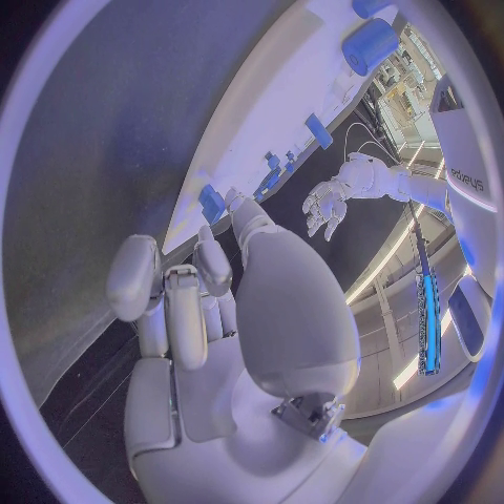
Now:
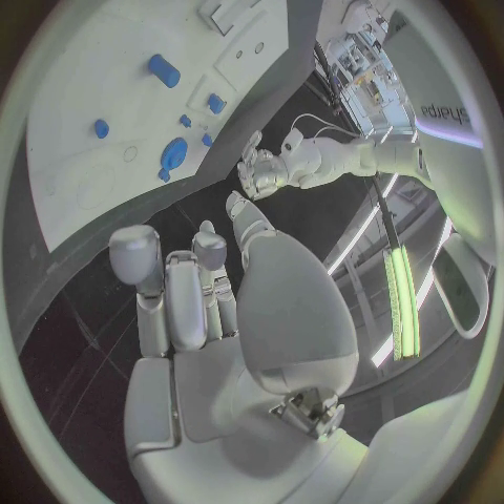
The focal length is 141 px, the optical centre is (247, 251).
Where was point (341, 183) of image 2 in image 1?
[380, 201]
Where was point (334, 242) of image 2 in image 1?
[368, 261]
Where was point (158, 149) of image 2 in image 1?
[264, 174]
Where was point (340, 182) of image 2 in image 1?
[380, 200]
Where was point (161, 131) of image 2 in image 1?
hidden
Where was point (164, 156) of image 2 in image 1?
[265, 180]
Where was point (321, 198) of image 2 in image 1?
[360, 218]
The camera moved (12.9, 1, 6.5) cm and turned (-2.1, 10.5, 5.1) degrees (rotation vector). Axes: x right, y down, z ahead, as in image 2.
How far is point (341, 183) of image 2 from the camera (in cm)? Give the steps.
In image 1: (380, 201)
Lens distortion: too large to triangulate
Depth by eye ~ 104.4 cm
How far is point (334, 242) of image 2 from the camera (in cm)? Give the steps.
In image 1: (368, 261)
Lens distortion: too large to triangulate
Depth by eye ~ 120.6 cm
